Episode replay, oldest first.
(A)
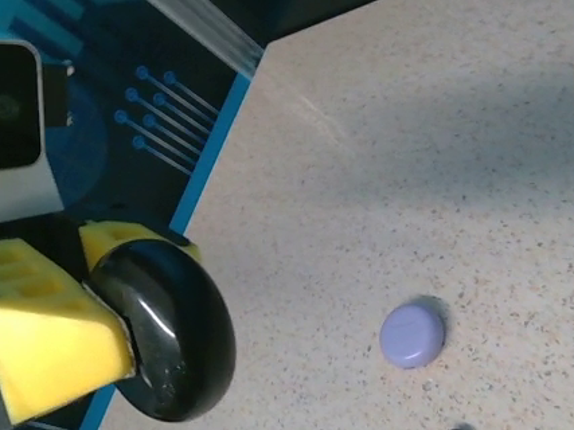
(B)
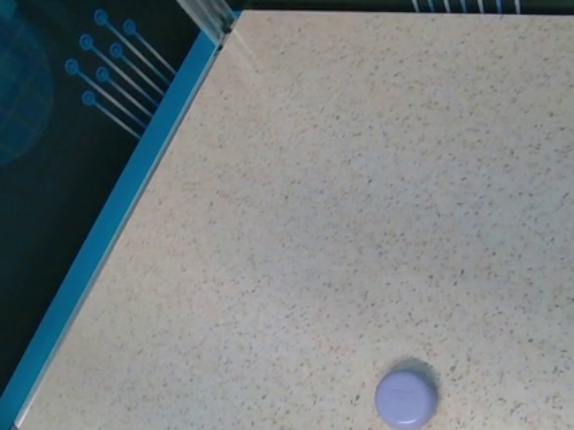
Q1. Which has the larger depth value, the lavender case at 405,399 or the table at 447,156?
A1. the table

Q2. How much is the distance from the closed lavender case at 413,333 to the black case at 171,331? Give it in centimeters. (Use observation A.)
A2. approx. 28.6 cm

